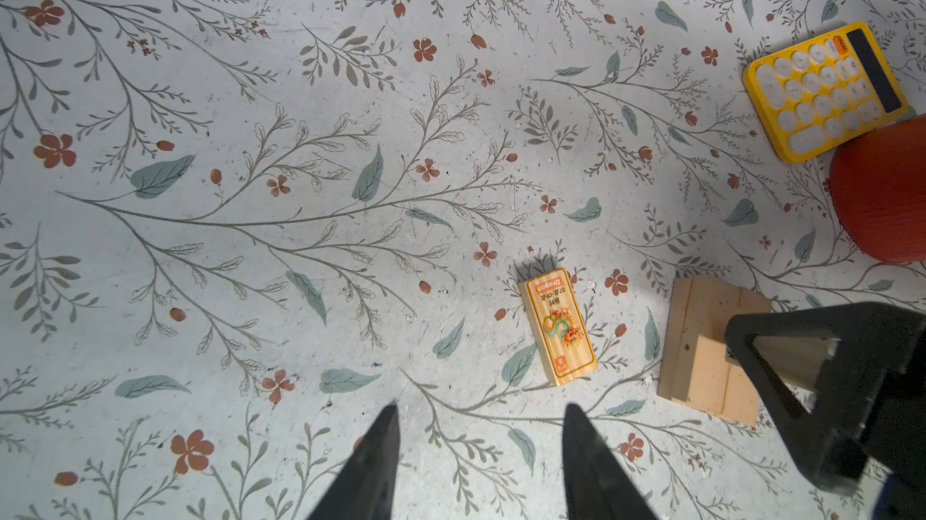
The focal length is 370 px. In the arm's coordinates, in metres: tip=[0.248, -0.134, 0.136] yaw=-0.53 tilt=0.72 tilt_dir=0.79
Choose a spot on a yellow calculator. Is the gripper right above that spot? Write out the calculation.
Yellow calculator: pixel (824, 90)
Going straight down, the gripper lands at: (429, 361)
Offset right in the picture ≈ 0.322 m
Offset up in the picture ≈ 0.192 m
Picture right, in the arm's axes = (cos(yaw), sin(yaw)) = (cos(-0.53), sin(-0.53)) = (0.863, -0.506)
Picture up, in the arm's axes = (-sin(yaw), cos(yaw)) = (0.506, 0.863)
Move = offset right × picture right + offset up × picture up = 0.322 × (0.863, -0.506) + 0.192 × (0.506, 0.863) = (0.375, 0.003) m
Target = tip + move = (0.248, -0.134) + (0.375, 0.003) = (0.623, -0.131) m
Length of the move = √(0.375² + 0.003²) = 0.375 m
Lined up (within 0.02 m)? 0.375 ≥ 0.02, so no
